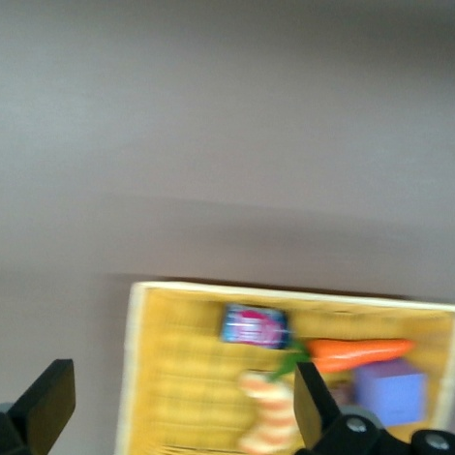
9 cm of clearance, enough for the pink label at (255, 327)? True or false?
true
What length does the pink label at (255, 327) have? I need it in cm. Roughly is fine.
8 cm
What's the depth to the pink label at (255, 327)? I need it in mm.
432 mm
